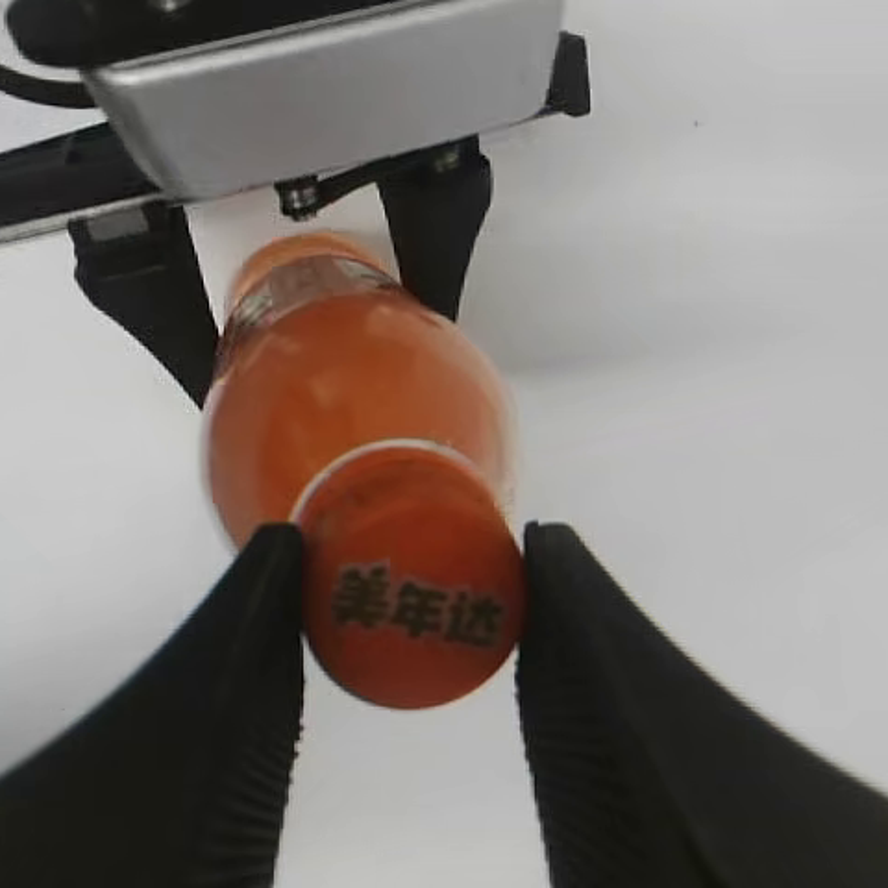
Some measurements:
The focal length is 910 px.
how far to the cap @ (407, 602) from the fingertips Measured from the fingertips, the cap @ (407, 602) is 15 millimeters away.
